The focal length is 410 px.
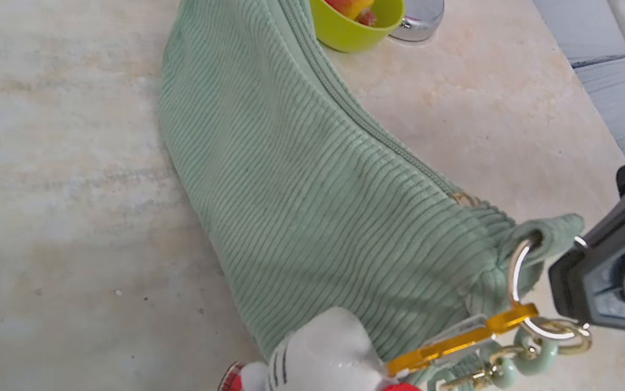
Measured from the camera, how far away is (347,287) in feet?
0.548

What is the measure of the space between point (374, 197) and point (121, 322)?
0.163 meters

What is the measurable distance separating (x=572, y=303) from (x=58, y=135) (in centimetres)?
28.3

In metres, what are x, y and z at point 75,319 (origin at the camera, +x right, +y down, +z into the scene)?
(-0.123, 0.061, 0.229)

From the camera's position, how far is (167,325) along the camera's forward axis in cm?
24.3

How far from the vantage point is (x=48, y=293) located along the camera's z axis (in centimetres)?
23.0

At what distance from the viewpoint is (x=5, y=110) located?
0.865 ft

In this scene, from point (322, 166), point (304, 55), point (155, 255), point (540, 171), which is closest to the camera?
point (322, 166)

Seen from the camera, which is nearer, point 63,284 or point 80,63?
point 63,284

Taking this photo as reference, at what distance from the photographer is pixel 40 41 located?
11.48 inches

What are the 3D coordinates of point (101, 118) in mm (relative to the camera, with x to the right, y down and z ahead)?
(-134, -45, 283)

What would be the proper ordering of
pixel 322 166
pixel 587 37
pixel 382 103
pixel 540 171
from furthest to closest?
pixel 587 37, pixel 540 171, pixel 382 103, pixel 322 166

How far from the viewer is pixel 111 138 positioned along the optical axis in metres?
0.280

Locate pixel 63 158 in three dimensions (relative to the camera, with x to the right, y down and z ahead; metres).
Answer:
(-0.146, -0.020, 0.263)

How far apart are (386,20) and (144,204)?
0.274m

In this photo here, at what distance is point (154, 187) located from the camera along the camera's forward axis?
27.6 cm

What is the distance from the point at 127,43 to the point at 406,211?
262mm

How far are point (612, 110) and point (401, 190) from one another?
2.158ft

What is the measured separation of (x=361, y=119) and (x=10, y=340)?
197 millimetres

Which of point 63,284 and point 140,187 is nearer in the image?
point 63,284

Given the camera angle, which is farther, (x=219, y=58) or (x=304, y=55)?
(x=219, y=58)

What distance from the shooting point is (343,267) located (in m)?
0.169

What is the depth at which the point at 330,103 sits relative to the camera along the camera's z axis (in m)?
0.179
